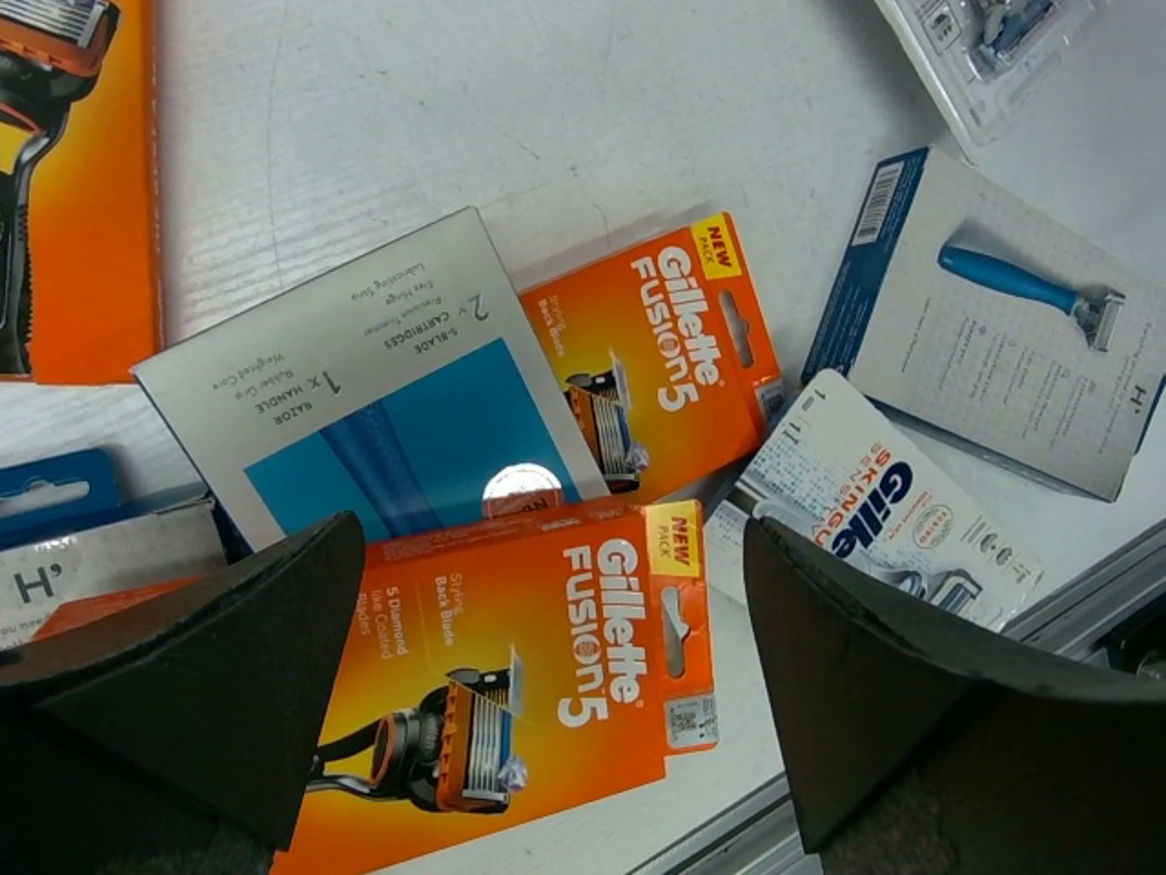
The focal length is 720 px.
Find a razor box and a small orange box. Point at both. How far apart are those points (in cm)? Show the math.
Razor box: pixel (977, 319), depth: about 32.6 cm
Small orange box: pixel (653, 338), depth: about 28.9 cm
Difference in the image plane: about 15.4 cm
Depth difference = 32.6 - 28.9 = 3.7 cm
Straight-line distance = sqrt(difference in the image plane^2 + depth difference^2) = sqrt(15.4^2 + 3.7^2) = 15.8 cm
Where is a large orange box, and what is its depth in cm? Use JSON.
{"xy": [79, 199], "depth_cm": 22.2}
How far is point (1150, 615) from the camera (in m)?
0.442
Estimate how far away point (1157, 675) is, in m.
0.435
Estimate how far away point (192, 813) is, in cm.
8.4
